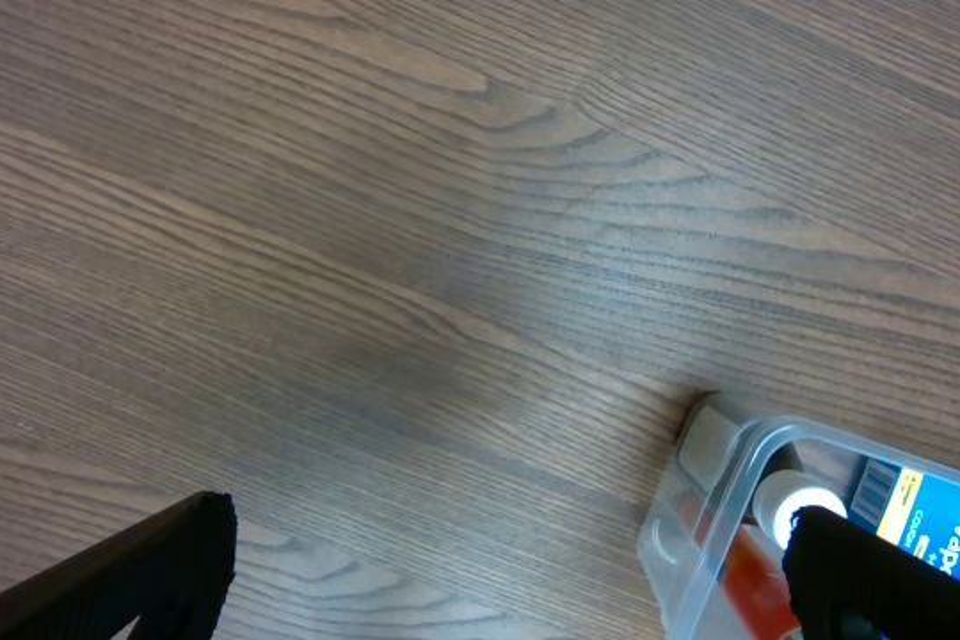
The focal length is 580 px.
**How far are the gripper fingertips from the container at (733,436)?**
Around 199 mm, I'd say.

